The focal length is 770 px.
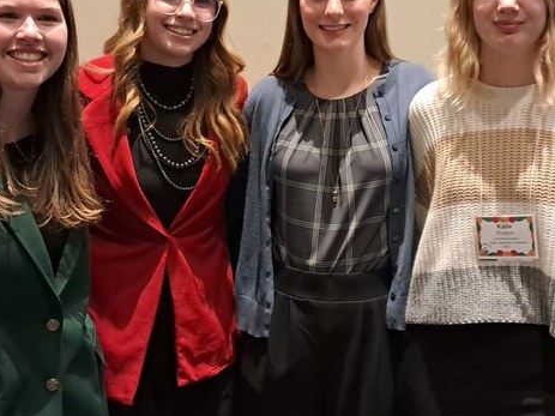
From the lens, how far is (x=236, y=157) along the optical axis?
73.0 inches

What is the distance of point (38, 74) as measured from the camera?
1453mm

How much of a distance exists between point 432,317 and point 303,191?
405mm

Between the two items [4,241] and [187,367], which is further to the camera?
[187,367]

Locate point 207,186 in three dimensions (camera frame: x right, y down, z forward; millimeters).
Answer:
(-165, -52, 1812)

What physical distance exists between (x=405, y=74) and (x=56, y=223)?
2.92ft

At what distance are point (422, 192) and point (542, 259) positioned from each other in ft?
1.02

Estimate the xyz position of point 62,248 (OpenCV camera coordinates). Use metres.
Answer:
(-0.43, 0.08, 1.54)

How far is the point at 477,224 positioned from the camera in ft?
5.40

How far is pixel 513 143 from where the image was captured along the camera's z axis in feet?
5.33

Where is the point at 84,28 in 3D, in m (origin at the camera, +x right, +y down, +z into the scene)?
(-0.57, -0.53, 2.23)

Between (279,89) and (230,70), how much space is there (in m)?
0.14

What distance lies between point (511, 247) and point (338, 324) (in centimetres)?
41

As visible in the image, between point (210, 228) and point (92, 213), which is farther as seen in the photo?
point (210, 228)

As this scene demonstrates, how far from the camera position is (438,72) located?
1.77 metres

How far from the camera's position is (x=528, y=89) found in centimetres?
164

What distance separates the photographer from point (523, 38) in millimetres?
1595

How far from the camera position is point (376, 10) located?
6.27ft

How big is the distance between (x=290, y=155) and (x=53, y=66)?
0.59 meters

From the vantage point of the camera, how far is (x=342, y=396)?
1.75m
